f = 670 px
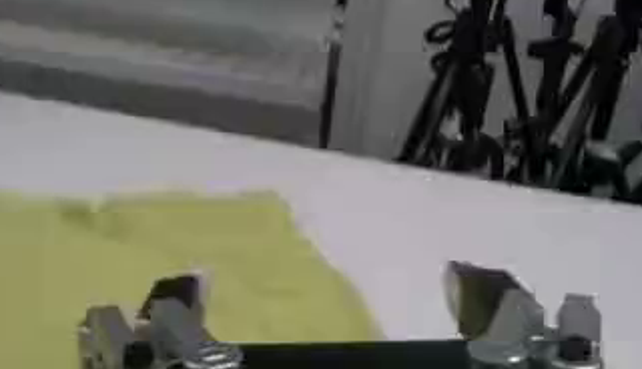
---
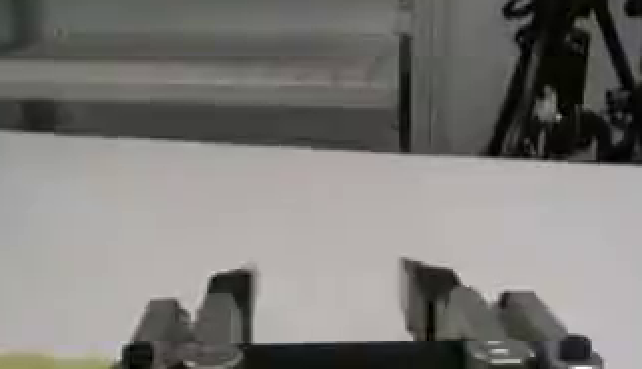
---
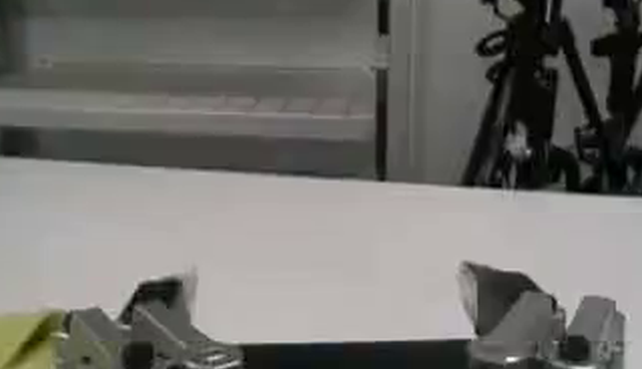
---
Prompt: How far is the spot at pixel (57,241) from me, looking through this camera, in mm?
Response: around 506 millimeters

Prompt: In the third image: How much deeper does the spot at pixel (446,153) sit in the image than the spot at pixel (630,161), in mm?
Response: around 444 millimeters

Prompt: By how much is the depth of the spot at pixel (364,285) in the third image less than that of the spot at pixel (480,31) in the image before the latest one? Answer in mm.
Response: 1030 millimeters

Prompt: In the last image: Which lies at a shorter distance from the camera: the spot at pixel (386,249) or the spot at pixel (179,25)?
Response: the spot at pixel (386,249)

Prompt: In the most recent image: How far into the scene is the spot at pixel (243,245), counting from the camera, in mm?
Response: around 497 millimeters

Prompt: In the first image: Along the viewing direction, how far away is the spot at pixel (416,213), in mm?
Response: around 583 millimeters

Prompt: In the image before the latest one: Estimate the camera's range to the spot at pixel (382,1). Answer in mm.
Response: around 1352 millimeters

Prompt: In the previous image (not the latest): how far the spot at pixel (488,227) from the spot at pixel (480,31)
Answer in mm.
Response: around 1104 millimeters

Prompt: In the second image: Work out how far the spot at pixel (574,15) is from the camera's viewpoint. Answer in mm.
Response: around 960 millimeters

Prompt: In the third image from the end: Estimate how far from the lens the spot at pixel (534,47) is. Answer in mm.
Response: around 1163 millimeters

